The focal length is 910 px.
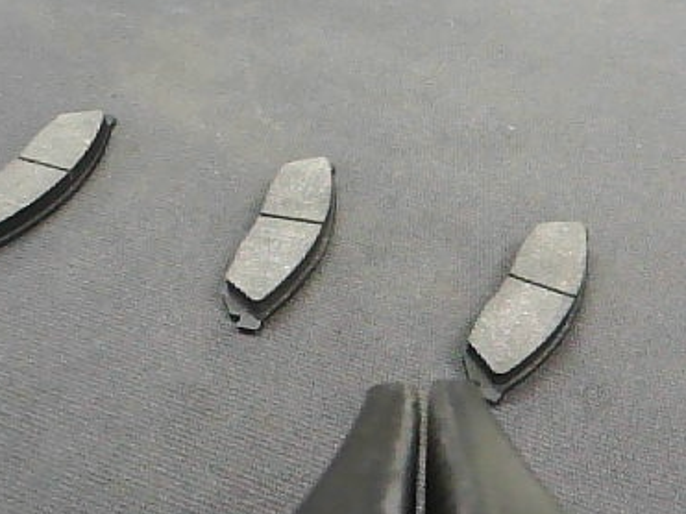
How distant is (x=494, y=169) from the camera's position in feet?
1.578

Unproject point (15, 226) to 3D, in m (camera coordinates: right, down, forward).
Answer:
(-0.155, -0.015, 0.457)

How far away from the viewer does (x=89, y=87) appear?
21.32 inches

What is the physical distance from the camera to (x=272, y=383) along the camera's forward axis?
39.3 centimetres

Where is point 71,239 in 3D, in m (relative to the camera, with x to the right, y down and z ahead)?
(-0.130, -0.009, 0.456)

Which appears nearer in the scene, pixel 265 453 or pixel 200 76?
pixel 265 453

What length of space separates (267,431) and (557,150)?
22.5cm

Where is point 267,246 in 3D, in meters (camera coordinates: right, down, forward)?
(-0.035, -0.005, 0.432)

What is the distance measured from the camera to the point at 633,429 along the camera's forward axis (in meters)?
0.367

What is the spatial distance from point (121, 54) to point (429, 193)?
0.724 ft

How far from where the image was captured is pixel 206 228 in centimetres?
45.9

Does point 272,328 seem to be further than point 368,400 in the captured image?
Yes

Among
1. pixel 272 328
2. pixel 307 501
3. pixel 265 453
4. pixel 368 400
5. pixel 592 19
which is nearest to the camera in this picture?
pixel 307 501

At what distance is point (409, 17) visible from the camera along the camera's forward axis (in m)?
0.587

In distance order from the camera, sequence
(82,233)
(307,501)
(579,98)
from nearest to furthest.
(307,501)
(82,233)
(579,98)

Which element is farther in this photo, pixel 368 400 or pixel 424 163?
pixel 424 163

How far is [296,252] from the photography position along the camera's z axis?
42.7 cm

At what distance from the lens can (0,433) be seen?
1.257ft

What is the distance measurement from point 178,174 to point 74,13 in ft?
0.587

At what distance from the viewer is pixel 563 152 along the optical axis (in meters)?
0.489

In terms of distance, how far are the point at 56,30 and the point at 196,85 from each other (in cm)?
11.2

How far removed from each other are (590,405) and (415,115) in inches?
8.24

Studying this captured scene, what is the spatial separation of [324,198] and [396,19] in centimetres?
18.7
